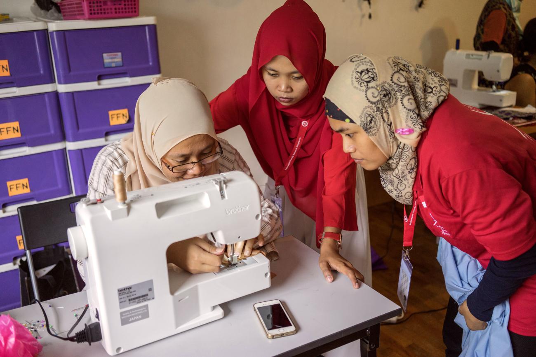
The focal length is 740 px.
Could you check if the white smartphone at <274, 319> is closer to the camera than 2m? Answer: yep
Which of the red lanyard at <293, 152> and the id badge at <404, 280> is the camera farther from? Answer: the red lanyard
For the spot at <329, 154> and the spot at <107, 218>, whose distance to the camera is larger? Answer: the spot at <329, 154>
